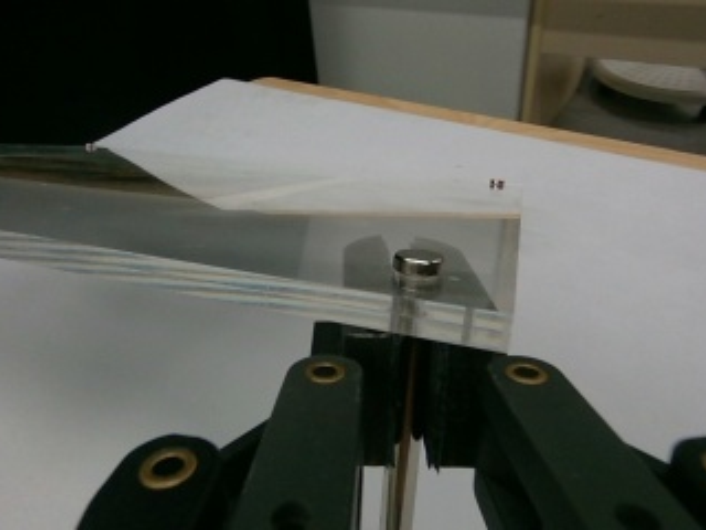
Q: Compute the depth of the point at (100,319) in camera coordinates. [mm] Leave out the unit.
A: 276
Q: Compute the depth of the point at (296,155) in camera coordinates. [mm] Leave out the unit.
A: 395
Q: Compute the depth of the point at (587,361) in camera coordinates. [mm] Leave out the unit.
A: 218
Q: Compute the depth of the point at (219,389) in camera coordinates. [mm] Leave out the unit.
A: 230
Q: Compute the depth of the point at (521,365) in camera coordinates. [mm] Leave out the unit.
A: 73
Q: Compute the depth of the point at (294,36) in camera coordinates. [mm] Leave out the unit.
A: 1324
